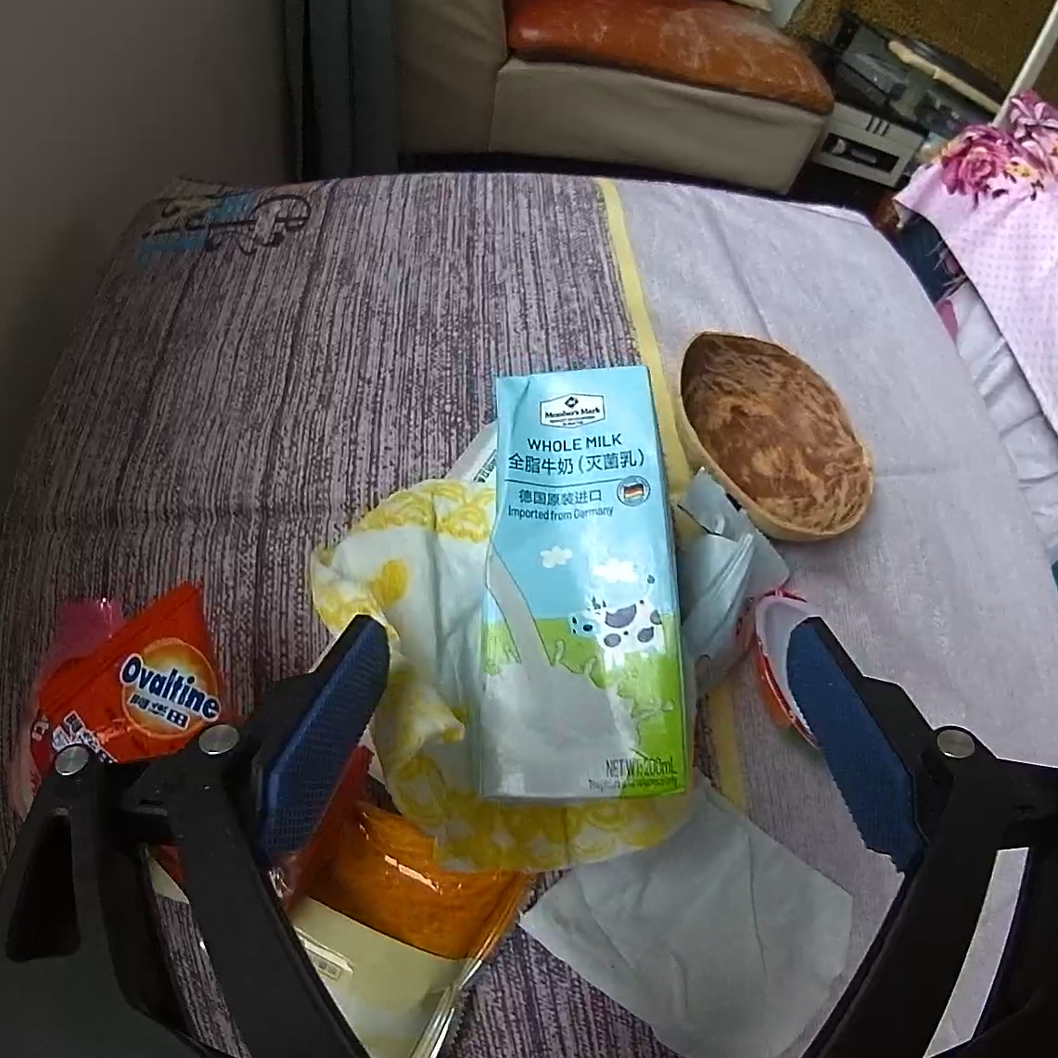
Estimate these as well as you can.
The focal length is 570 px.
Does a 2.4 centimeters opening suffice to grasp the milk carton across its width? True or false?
False
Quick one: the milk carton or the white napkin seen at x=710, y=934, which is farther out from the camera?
white napkin
